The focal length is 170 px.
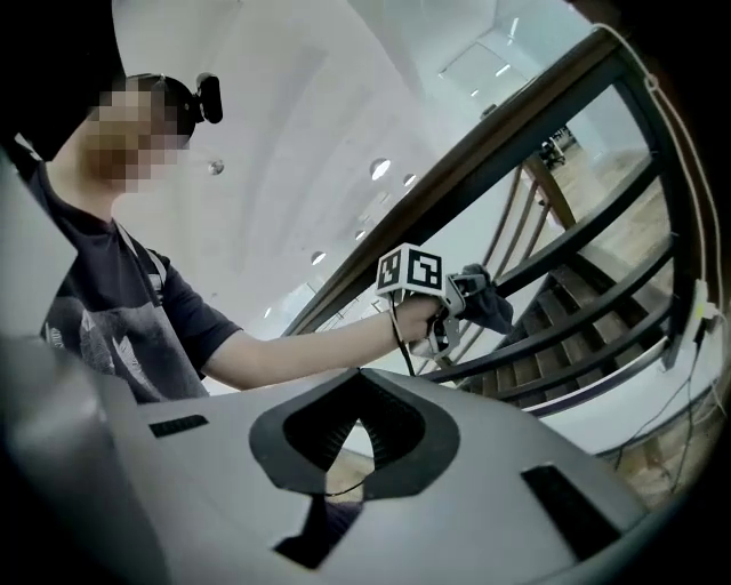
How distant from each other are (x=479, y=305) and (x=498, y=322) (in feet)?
0.202

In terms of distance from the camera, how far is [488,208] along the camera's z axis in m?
1.241

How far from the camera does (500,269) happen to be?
1.401 metres

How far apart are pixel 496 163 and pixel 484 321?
26.5cm

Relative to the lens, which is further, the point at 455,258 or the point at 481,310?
the point at 455,258

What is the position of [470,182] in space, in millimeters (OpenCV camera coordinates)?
(167, -171, 223)

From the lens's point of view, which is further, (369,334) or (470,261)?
(470,261)

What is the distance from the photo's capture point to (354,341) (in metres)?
0.248

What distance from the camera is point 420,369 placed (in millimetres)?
2574

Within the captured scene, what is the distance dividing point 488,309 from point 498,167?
0.234 metres

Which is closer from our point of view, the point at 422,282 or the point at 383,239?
the point at 422,282

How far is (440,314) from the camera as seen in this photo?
0.247 metres

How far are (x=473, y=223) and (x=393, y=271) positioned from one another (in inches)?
62.31

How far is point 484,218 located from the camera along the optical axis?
129.6 centimetres

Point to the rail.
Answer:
[491, 150]

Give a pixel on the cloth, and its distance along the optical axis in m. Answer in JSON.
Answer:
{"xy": [493, 310], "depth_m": 0.266}

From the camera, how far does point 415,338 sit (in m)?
0.256

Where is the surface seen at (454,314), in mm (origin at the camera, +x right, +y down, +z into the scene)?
(133, 38, 239)

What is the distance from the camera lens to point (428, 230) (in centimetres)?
29.1
